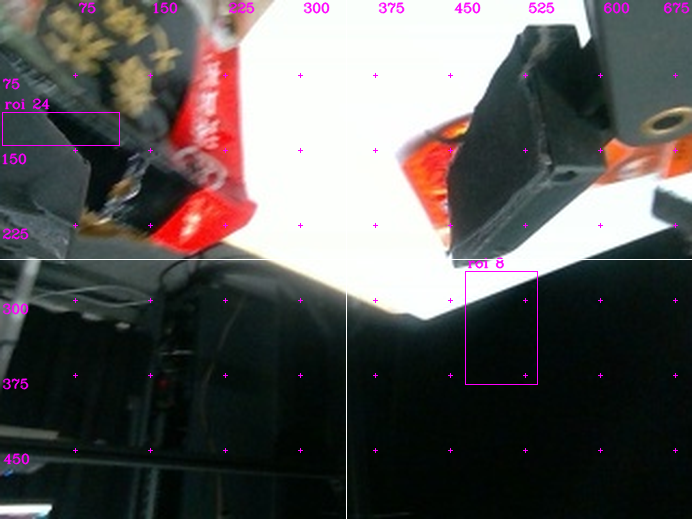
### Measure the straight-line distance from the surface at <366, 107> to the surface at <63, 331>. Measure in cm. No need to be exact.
Around 208 cm.

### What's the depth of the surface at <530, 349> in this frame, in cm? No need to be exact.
Its depth is about 131 cm.

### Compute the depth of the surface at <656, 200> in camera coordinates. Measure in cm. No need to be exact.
Roughly 38 cm from the viewpoint.

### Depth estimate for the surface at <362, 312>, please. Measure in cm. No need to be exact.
Its depth is about 180 cm.

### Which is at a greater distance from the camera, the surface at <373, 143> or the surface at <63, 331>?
The surface at <63, 331> lies farther out.

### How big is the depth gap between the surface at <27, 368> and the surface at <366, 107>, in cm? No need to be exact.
Looks like 141 cm.

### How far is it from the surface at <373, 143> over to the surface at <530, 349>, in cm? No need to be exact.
It comes to 105 cm.

